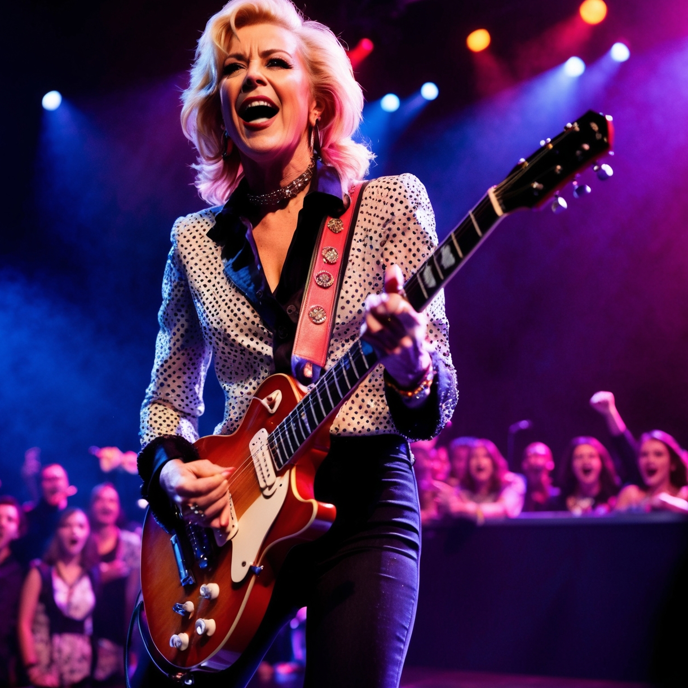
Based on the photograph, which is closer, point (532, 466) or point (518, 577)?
point (518, 577)

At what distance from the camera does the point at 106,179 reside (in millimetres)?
10858

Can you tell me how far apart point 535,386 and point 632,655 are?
6.43 metres

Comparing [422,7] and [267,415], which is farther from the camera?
[422,7]

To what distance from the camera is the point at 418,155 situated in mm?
12468

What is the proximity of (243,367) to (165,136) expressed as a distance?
360 inches

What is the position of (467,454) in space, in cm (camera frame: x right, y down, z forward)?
(132, 119, 949)

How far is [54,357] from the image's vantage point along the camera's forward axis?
1056 centimetres

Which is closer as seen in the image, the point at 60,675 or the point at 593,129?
the point at 593,129

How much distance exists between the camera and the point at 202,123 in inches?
108

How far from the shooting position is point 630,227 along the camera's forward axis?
480 inches

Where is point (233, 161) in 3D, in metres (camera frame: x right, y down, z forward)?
(-0.36, -0.59, 2.82)

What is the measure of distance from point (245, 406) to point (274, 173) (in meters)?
0.69

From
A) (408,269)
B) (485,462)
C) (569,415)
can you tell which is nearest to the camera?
(408,269)

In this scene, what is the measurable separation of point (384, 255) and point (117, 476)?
7576 mm

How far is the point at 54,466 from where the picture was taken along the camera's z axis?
335 inches

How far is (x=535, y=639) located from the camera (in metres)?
7.46

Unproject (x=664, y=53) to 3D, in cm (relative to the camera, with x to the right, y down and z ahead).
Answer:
(399, -362, 1109)

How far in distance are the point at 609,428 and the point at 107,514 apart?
18.5 ft

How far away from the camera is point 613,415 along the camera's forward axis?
9487mm

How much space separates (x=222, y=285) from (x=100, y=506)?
6.24 m

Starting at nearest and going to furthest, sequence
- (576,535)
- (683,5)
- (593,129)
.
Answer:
(593,129)
(576,535)
(683,5)

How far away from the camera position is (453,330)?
1317cm
